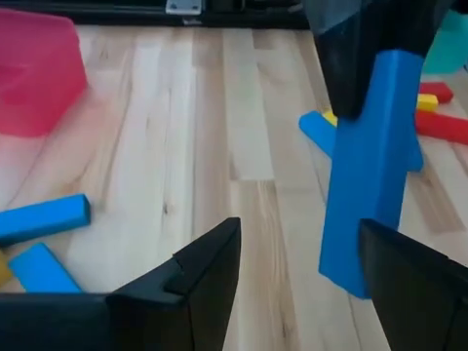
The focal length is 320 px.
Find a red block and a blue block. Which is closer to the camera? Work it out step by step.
Red block: at (459, 131), depth ~ 36.6 cm
Blue block: at (374, 139), depth ~ 11.3 cm
Compare the depths: 11.3 < 36.6
Closer to the camera: blue block
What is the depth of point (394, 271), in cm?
8.1
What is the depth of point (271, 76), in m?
0.421
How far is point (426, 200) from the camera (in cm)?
31.7
